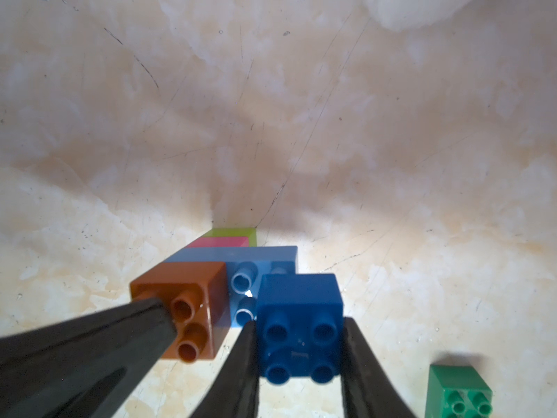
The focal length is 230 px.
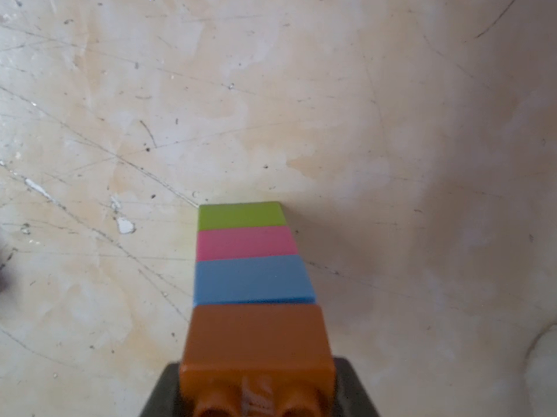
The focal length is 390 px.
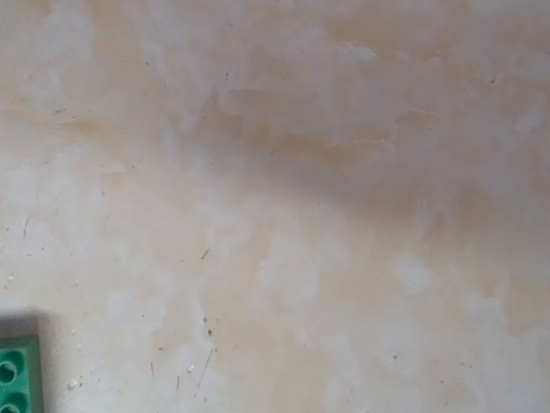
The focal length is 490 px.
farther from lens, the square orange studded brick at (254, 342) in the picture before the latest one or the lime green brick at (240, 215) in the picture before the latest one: the lime green brick
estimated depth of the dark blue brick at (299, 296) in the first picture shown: 0.084m
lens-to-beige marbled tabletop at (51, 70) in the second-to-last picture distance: 0.122m
